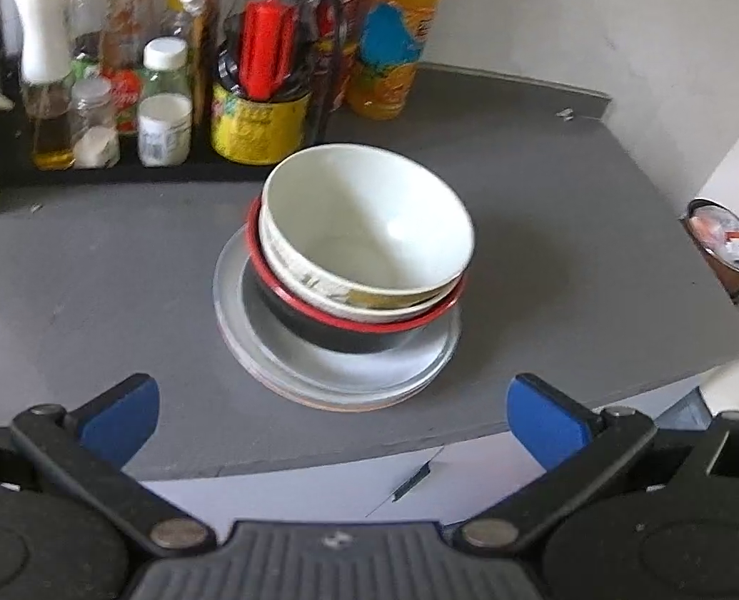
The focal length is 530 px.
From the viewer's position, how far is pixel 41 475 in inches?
2.88

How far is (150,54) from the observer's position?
16.33 inches

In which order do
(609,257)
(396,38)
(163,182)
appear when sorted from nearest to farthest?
(163,182) < (396,38) < (609,257)

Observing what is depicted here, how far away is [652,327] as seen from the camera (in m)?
0.571

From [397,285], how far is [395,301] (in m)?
0.091

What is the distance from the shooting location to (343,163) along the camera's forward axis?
0.415 meters

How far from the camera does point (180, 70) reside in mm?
445

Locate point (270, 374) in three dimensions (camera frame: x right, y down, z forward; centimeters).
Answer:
(-7.0, 5.3, 37.1)

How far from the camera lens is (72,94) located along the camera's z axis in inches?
16.11

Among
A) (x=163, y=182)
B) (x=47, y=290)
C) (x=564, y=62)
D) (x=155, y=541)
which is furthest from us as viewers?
(x=564, y=62)

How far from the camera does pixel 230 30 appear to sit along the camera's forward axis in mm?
433

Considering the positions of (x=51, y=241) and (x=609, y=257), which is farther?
(x=609, y=257)

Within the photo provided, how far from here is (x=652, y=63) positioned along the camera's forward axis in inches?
31.83

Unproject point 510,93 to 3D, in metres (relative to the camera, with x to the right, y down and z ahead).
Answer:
(0.227, -0.321, 0.777)

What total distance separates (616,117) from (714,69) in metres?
0.273

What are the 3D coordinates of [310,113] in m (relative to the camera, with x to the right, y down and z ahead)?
(-0.060, -0.192, 0.523)

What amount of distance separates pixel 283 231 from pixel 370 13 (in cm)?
34.0

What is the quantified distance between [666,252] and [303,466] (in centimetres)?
57.8

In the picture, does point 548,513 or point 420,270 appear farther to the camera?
point 420,270

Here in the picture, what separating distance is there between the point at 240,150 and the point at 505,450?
1.410 ft

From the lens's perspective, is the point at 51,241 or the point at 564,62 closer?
the point at 51,241

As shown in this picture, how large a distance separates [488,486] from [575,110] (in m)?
0.636

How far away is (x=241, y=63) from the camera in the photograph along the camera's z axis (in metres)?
0.450
